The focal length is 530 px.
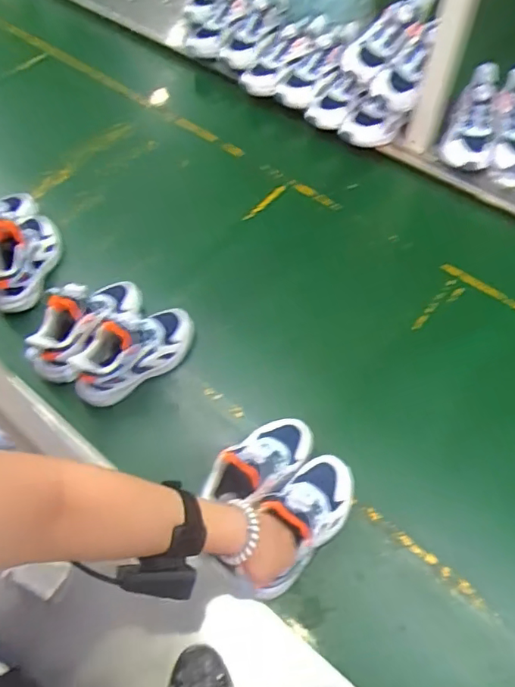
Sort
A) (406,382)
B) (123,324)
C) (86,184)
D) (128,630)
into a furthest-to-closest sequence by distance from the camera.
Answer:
1. (86,184)
2. (406,382)
3. (123,324)
4. (128,630)

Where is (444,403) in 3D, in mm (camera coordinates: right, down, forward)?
(286, 92, 818)

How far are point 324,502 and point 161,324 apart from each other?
1.164ft

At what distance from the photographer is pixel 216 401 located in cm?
81.2

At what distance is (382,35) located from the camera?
96.9 centimetres

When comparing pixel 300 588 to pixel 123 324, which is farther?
pixel 123 324

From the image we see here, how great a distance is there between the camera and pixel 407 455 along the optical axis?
805 mm

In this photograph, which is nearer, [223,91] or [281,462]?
[281,462]

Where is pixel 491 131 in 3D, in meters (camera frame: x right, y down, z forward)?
(0.437, -0.396, 0.996)

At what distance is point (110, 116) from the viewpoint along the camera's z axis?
47.21 inches

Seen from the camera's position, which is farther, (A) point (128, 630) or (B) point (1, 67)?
(B) point (1, 67)

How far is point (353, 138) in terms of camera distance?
104.1 centimetres

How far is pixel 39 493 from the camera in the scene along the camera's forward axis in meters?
0.372

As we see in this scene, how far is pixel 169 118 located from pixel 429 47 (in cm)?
54.3

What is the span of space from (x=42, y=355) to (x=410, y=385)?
0.557 meters

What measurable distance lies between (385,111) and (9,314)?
764 mm

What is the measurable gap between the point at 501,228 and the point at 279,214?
16.21 inches

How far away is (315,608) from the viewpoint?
0.658 metres

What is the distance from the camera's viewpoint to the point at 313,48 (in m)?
1.083

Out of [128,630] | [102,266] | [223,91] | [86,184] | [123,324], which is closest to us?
[128,630]

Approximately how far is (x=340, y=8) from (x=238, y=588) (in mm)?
1253

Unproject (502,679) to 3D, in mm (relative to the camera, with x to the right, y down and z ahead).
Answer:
(278, 381, 606)

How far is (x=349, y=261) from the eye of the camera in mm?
936
